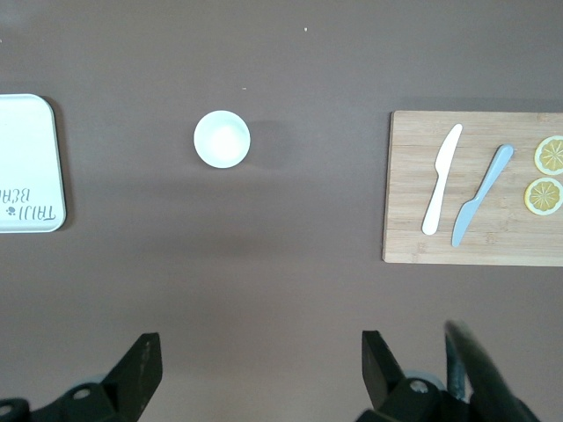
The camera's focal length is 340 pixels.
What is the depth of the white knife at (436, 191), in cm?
51.8
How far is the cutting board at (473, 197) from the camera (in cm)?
53.2
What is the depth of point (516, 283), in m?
0.559
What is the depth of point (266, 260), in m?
0.567
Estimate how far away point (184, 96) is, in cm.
52.9
